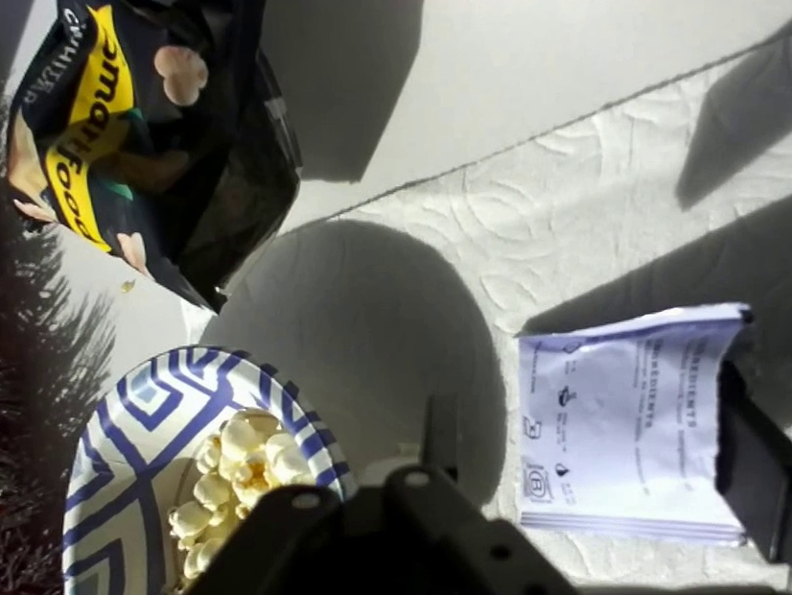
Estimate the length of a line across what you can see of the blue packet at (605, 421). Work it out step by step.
True span ≈ 5.2 cm
Endpoints: (519, 419), (718, 424)
Span in the image = sqrt((718 - 519)^2 + (424 - 419)^2) = 199 px
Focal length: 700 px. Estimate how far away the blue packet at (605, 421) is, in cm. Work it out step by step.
Distance from the camera = focal length * true span / span in the image = 700 * 5.2 / 199 = 18.3 cm
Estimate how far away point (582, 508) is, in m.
0.186
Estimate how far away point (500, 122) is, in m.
0.246
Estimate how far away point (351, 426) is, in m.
0.270
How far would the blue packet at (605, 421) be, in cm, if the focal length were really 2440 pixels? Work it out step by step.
Distance from the camera = focal length * true span / span in the image = 2440 * 5.2 / 199 = 63.8 cm
